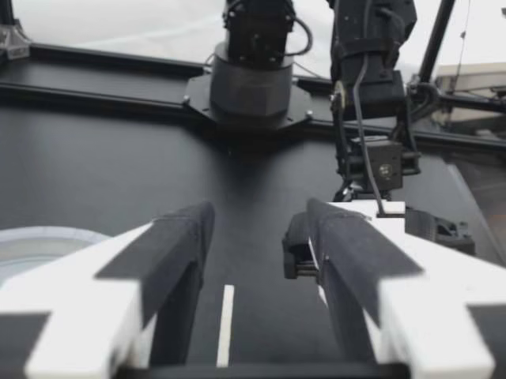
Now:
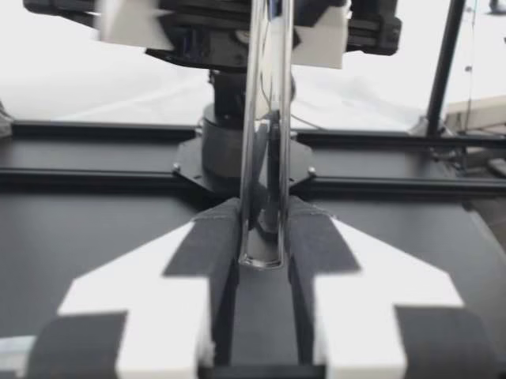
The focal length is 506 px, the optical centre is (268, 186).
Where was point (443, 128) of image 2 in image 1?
[433, 87]
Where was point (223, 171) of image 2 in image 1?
[229, 106]
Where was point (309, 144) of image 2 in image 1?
[308, 89]
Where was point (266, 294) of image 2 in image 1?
[262, 213]
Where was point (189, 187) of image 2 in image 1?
[197, 118]
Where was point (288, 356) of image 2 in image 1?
[279, 263]
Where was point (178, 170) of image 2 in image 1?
[187, 101]
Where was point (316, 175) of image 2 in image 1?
[313, 118]
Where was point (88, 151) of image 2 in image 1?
[103, 78]
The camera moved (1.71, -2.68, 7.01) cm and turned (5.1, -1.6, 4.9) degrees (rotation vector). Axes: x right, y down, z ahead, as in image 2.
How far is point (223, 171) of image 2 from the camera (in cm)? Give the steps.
Match in image 1: (229, 106)
Lens distortion: small
With the camera's turn undone = (229, 106) rotated by (-5.1, 1.6, -4.9) degrees = (239, 155)
Parallax in x = 239 - 223 = 16 px
Pixels from centre = 239 - 268 = -29 px
Depth = (focal length × move right - pixels from centre × move ahead) / parallax = (506 × 1.71 - (-29) × 7.01) / 16 = (865.26 - (-203.29)) / 16 = 1068.55 / 16 = 66.8 cm
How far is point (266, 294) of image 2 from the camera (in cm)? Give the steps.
Match in image 1: (262, 213)
Lens distortion: small
With the camera's turn undone = (262, 213) rotated by (-5.1, 1.6, -4.9) degrees = (280, 258)
Parallax in y = 258 - 294 = -36 px
Pixels from centre = 258 - 186 = 72 px
Depth = (focal length × move down - pixels from centre × move ahead) / parallax = (506 × (-2.68) - 72 × 7.01) / (-36) = (-1356.08 - 504.72) / (-36) = -1860.8 / (-36) = 51.7 cm
